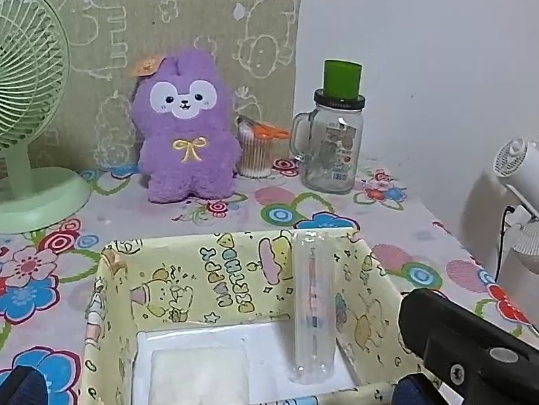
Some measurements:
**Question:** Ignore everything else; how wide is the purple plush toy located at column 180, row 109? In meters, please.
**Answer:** 0.119m

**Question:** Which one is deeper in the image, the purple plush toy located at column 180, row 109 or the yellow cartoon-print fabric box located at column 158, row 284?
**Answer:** the purple plush toy

